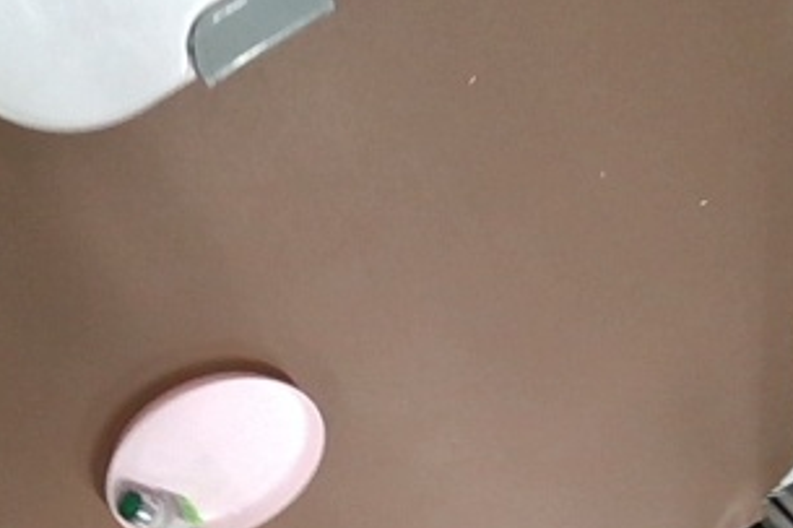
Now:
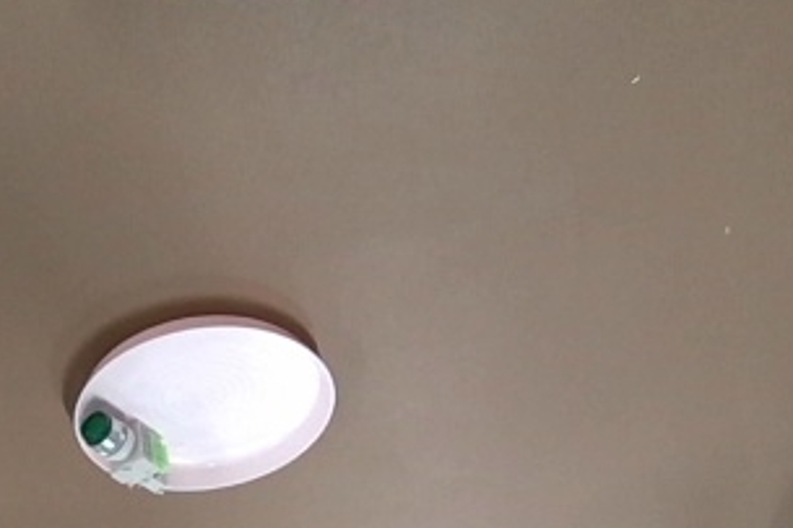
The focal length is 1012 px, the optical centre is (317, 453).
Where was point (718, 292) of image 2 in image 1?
[618, 228]
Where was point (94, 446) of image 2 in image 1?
[133, 521]
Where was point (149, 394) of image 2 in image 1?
[165, 463]
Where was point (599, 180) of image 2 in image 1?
[475, 168]
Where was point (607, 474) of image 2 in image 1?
[588, 418]
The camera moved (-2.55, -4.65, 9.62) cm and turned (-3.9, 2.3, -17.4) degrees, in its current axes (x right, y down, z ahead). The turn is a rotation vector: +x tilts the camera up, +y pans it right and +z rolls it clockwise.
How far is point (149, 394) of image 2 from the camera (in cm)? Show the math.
Same point in image 1: (165, 463)
Lens distortion: small
With the camera's turn undone = (165, 463) rotated by (3.9, -2.3, 17.4) degrees = (138, 342)
Parallax in y = 342 − 394 = -52 px
Pixels from centre = 342 − 453 = -111 px
Depth = (focal length × move down − pixels from centre × move ahead) / parallax = (1012 × (-4.65) − (-111) × 9.62) / (-52) = (-4705.8 − (-1067.82)) / (-52) = -3637.98 / (-52) = 70.0 cm
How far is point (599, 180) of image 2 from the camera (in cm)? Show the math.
Same point in image 1: (475, 168)
Lens distortion: small
With the camera's turn undone = (475, 168) rotated by (3.9, -2.3, 17.4) degrees = (526, 151)
Parallax in x = 526 − 599 = -73 px
Pixels from centre = 526 − 317 = 209 px
Depth = (focal length × move right − pixels from centre × move ahead) / parallax = (1012 × (-2.55) − 209 × 9.62) / (-73) = (-2580.6 − 2010.58) / (-73) = -4591.18 / (-73) = 62.9 cm
